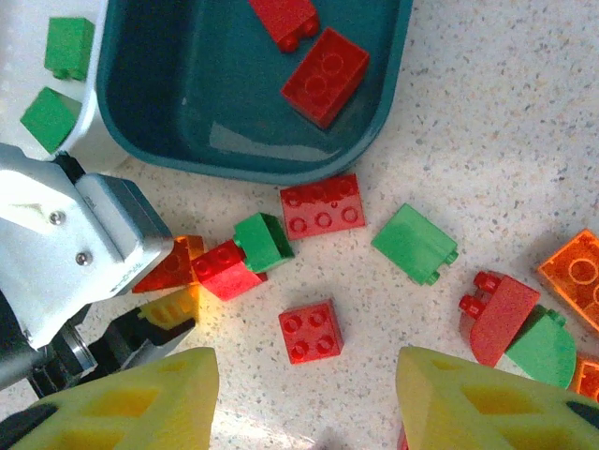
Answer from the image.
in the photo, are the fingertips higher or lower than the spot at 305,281 lower
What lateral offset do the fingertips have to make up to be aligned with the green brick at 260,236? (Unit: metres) 0.026 left
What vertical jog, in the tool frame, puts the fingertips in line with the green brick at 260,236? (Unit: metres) 0.027 down
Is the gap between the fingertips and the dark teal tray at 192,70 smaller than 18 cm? no
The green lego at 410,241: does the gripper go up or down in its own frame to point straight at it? down
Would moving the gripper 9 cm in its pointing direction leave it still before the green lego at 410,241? yes
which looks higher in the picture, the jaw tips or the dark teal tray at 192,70 the dark teal tray at 192,70
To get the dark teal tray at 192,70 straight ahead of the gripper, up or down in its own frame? up
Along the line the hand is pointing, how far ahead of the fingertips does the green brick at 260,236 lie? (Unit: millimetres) 123
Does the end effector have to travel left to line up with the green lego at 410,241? no
